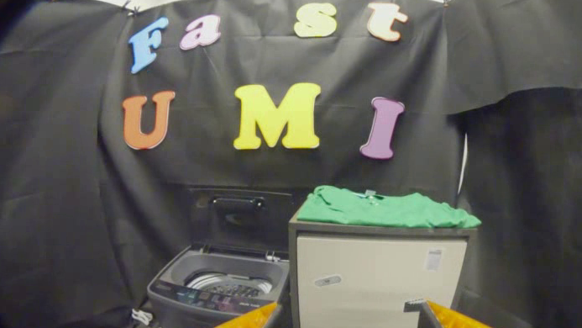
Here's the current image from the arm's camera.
**Could you work out the distance between the point at 154,175 and the point at 405,3, in metres?**
1.538 meters.

**Depth difference? the point at 138,267 vs. the point at 405,3. (Unit: metres)**
0.163 meters.

**From this vantage point, how far off is the point at 327,161, in metres?**
1.118 meters.

**Could you estimate how far the point at 154,175 is from the camera, in metres?**
1.205 meters.

